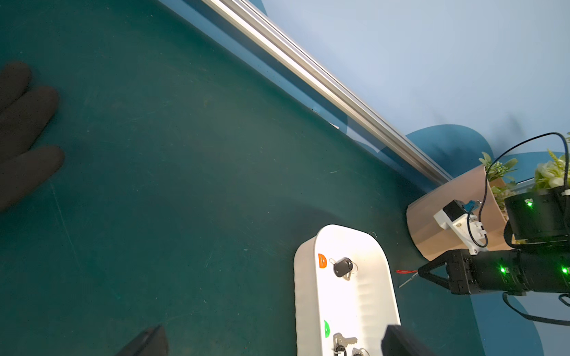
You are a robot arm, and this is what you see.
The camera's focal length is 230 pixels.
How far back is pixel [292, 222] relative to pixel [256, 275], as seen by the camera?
6.9 cm
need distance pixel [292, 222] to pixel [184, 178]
17.2 cm
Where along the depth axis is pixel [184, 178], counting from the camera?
28.8 cm
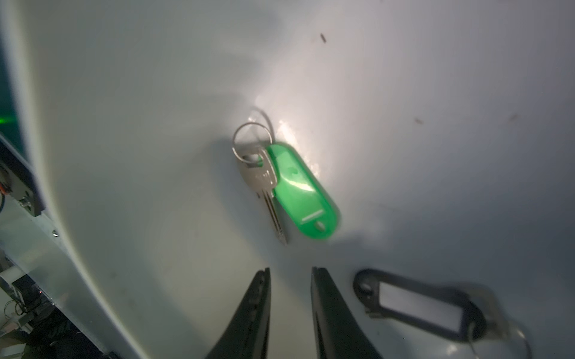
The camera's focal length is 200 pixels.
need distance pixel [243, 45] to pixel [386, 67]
5.0 cm
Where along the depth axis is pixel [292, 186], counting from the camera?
9.6 cm
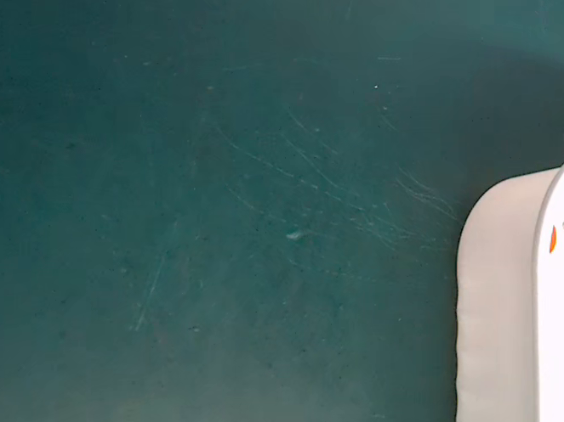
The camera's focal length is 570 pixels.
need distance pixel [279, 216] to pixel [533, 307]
10.1 cm
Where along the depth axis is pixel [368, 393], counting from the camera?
24.4 cm
